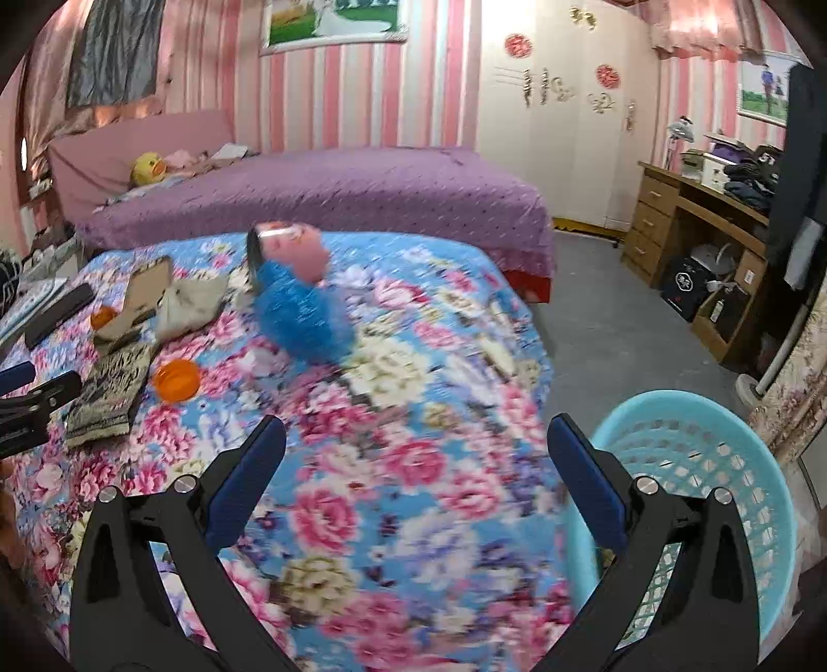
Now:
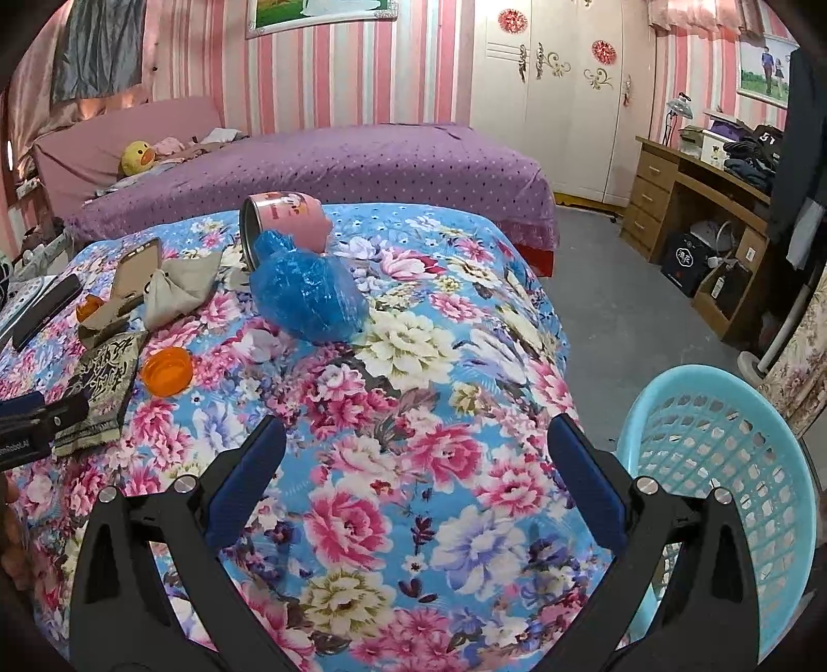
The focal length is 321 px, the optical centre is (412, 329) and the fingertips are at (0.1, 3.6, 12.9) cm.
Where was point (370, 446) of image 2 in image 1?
[350, 452]
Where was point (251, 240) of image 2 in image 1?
[256, 266]
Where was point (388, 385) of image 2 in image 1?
[370, 402]
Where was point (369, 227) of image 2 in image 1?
[366, 257]
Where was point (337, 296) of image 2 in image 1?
[330, 322]
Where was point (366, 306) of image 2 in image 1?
[356, 332]
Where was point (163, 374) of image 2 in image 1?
[173, 382]
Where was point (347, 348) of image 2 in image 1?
[336, 368]
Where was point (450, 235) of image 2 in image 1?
[440, 267]
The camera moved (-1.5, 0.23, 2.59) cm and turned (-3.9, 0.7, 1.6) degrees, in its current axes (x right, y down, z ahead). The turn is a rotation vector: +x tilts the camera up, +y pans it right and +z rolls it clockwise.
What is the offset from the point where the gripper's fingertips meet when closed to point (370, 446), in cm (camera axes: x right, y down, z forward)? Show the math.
Match in image 1: (350, 452)
Lens distortion: too large to triangulate
Estimated depth ≈ 14.9 cm
Right of the camera ≈ -2.1 cm
Down from the camera ≈ 5.8 cm
From the fingertips = (right, down, depth) - fingertips = (-2.1, 5.8, 14.9) - (0.1, 3.6, 12.9) = (-2.2, 2.2, 2.0) cm
If I closed now, would that point be between the fingertips? no
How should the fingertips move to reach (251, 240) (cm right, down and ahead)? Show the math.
Match in image 1: (256, 266)
Lens distortion: too large to triangulate
Estimated depth ≈ 27.4 cm
Right of the camera ≈ -15.7 cm
Down from the camera ≈ -8.6 cm
From the fingertips = (right, down, depth) - fingertips = (-15.7, -8.6, 27.4) - (0.1, 3.6, 12.9) = (-15.8, -12.2, 14.5) cm
If I closed now, would that point be between the fingertips? no
